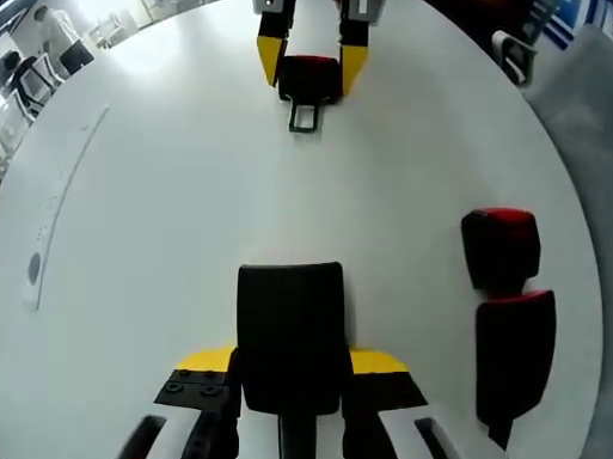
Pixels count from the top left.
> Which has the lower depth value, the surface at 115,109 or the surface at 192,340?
the surface at 192,340
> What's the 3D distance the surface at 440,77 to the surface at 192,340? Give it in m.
0.309 m
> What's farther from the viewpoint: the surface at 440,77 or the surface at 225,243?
the surface at 440,77
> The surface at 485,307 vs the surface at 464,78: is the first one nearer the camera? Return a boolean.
true
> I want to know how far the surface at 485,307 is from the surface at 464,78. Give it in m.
0.237 m
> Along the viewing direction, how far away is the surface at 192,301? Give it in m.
0.134 m
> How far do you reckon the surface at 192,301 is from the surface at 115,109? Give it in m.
0.280 m
